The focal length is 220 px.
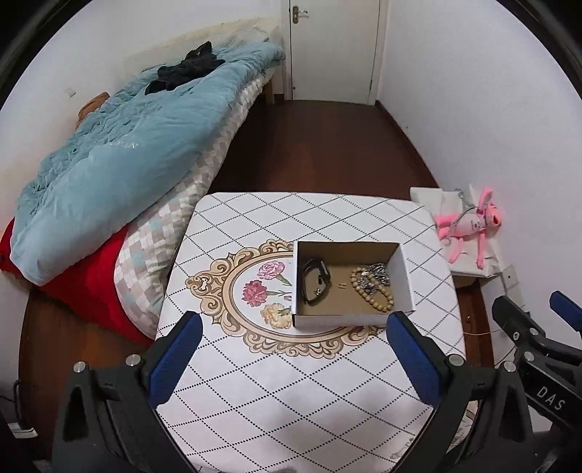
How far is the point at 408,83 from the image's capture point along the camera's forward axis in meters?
1.158

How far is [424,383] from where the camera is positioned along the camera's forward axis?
6.5 centimetres

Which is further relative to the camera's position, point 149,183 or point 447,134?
point 447,134

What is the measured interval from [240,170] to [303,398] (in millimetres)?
1227

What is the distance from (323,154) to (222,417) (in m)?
1.399

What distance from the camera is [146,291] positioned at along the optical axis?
1.212 feet

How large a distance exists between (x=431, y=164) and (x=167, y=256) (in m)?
1.415

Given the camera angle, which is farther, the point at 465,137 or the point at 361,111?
the point at 361,111

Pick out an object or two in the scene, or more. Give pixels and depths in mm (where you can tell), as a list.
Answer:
- small table (291, 397): 277 mm
- black bracelet (315, 280)
- wooden bead bracelet (374, 296)
- bed (120, 156): 353 mm
- tiny earring (342, 285): 374 mm
- closed door (333, 47)

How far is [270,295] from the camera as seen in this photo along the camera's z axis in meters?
0.368

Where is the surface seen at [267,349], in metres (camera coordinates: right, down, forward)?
(-0.039, 0.158, 0.318)

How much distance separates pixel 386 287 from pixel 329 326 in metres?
0.127

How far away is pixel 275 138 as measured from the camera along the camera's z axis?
1.441 m

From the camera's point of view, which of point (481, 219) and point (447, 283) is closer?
point (447, 283)

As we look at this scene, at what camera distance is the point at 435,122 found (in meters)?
0.971

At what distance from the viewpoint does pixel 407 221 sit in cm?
45.4

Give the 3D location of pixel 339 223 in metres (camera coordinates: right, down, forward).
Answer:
(0.094, -0.048, 0.449)

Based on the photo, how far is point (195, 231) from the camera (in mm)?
443
